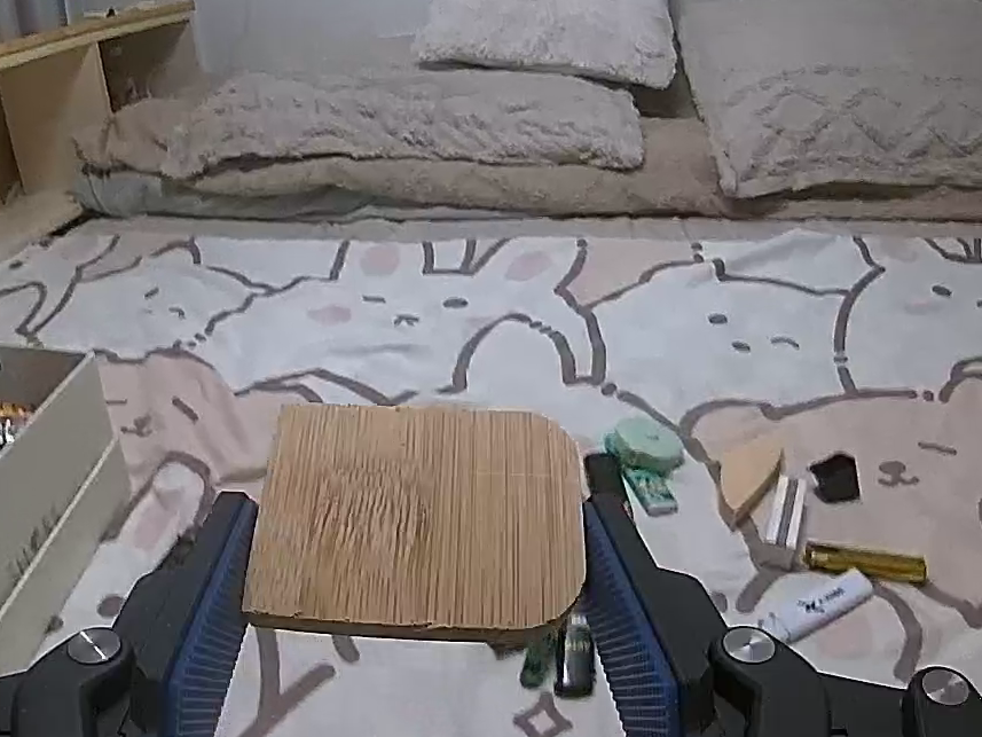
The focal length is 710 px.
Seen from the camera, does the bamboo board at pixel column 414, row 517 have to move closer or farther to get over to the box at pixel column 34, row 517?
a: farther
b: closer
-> a
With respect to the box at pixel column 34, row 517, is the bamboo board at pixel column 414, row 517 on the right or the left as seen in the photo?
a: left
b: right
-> b
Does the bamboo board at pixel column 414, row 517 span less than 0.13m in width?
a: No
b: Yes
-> b
